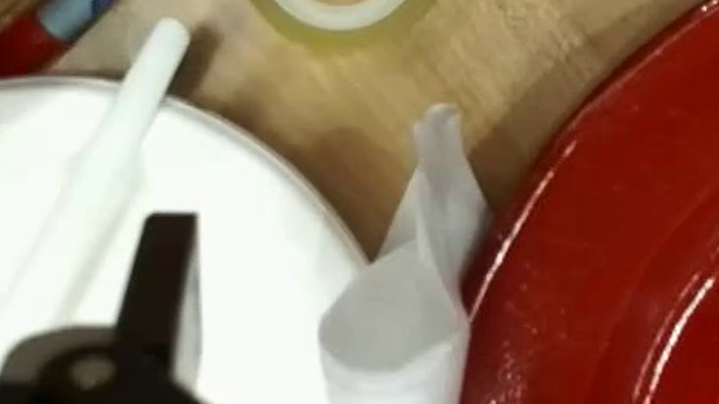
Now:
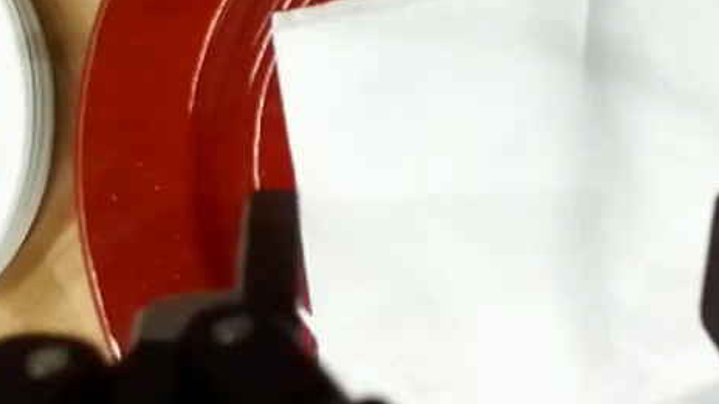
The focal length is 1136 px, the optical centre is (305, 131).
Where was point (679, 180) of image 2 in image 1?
out of view
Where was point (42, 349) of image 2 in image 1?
on the gripper
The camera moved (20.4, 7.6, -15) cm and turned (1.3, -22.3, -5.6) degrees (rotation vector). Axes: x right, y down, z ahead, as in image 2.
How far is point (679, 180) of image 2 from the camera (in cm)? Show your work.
In image 1: out of view, so can't triangulate
Depth by eye ≈ 28.9 cm
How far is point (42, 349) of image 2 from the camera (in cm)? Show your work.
In image 1: it moves with the camera, so can't triangulate
Depth by eye ≈ 11.3 cm
